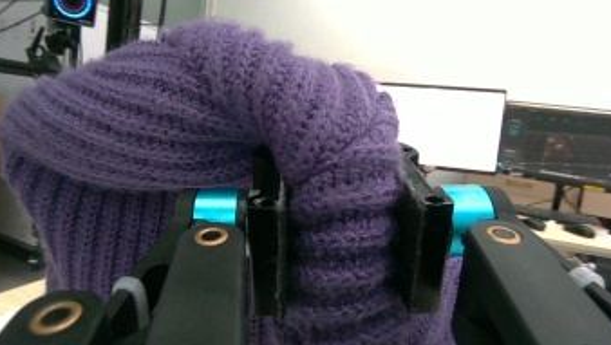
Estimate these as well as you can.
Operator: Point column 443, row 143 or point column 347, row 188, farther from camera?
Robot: point column 443, row 143
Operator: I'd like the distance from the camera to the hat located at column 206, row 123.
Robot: 0.10 m
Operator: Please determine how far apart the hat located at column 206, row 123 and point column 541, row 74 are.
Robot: 3.19 m
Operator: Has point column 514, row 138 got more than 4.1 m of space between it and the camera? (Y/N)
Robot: N
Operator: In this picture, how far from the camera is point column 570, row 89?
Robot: 2.70 m
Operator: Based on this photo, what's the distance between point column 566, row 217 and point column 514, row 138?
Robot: 0.38 m
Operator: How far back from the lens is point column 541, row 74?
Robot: 2.75 m
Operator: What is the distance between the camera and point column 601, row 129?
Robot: 1.60 m
